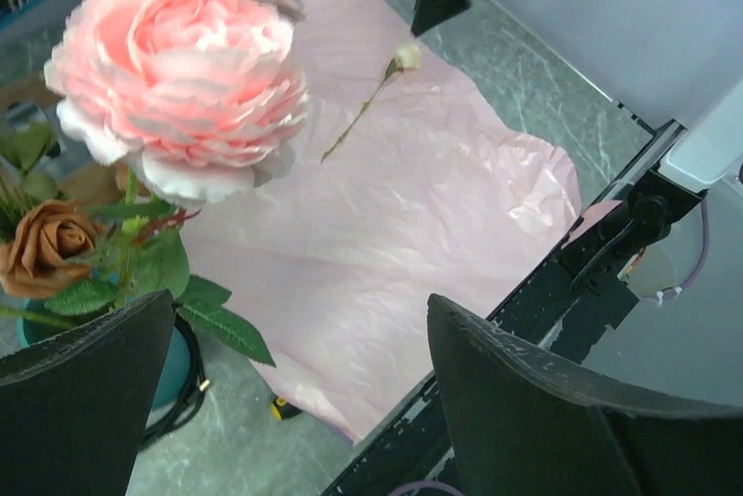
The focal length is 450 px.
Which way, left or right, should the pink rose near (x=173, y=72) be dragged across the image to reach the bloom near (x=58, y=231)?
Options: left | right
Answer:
left
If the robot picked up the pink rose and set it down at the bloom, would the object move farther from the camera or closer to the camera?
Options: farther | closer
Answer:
farther
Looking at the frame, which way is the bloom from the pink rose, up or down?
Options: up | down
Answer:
down
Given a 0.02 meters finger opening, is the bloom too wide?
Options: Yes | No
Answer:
Yes
